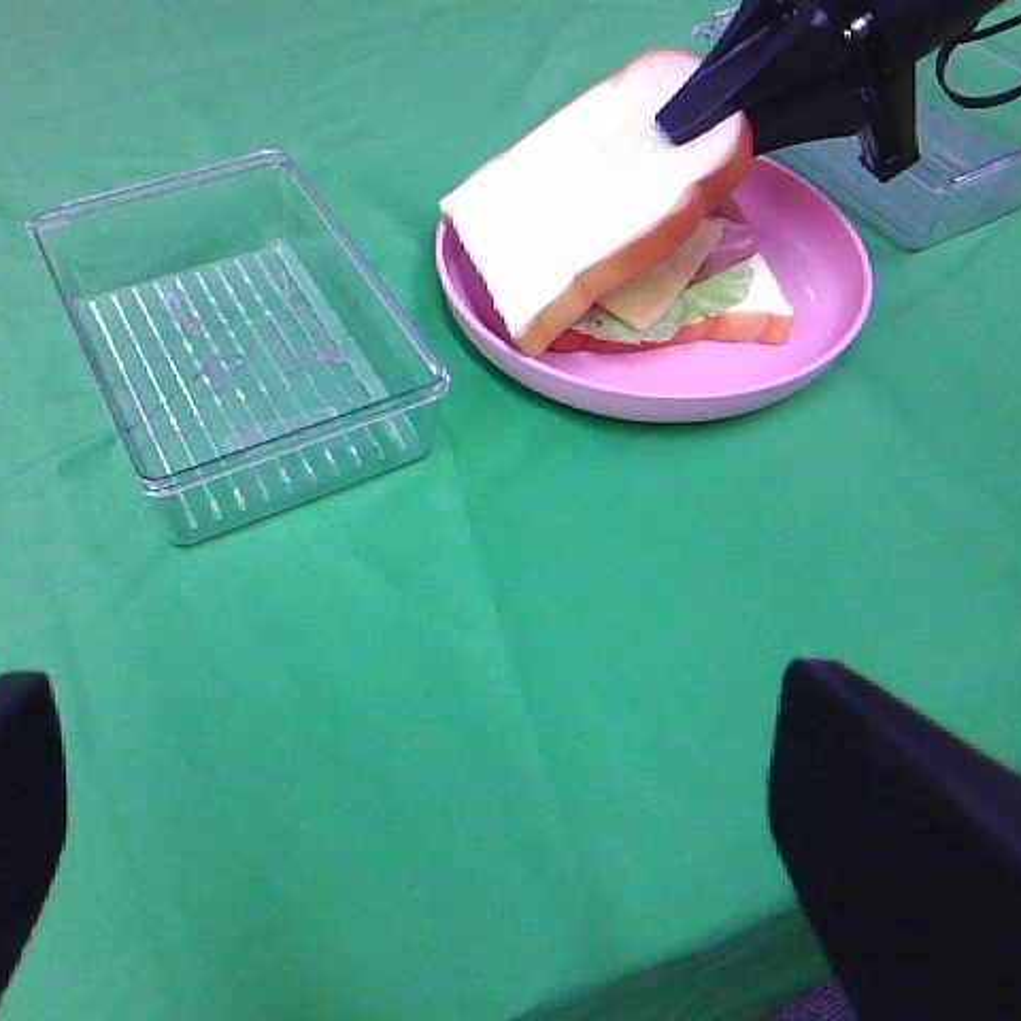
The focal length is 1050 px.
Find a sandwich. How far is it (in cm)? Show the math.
Location: (605, 235)
Edge pixels: (466, 255), (729, 193)
Size in pixels = √((729 - 466)² + (255 - 193)²) = 270 px
Real size ≈ 12.1 cm
Distance from the camera = focal length · real size / size in pixels = 1050 · 12.1 / 270 = 47.1 cm
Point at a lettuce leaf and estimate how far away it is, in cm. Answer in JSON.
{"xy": [720, 292], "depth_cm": 50.7}
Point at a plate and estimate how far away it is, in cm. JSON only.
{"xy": [700, 381], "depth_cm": 49.7}
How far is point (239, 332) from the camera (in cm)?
52.2
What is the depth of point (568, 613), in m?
0.419
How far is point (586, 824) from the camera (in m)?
0.365
